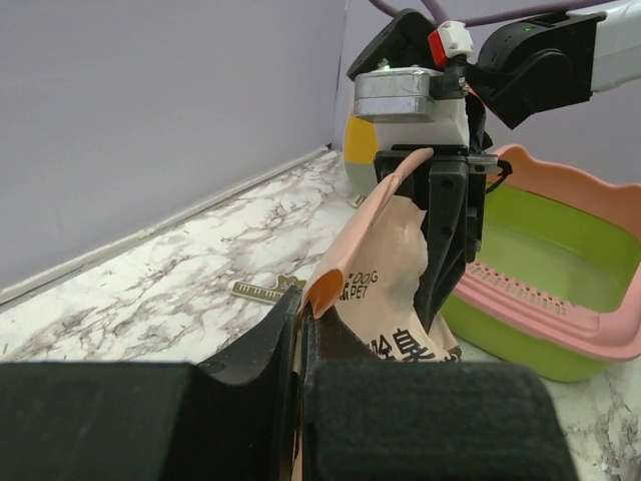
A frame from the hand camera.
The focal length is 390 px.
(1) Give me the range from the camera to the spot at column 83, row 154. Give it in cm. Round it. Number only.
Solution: 50
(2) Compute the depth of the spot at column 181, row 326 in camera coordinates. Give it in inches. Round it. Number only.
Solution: 18
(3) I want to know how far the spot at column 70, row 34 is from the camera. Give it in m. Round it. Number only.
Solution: 0.44
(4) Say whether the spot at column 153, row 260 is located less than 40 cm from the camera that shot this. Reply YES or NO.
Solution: NO
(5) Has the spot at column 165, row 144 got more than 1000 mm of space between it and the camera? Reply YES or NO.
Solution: NO
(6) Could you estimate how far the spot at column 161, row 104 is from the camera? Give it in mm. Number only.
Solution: 569
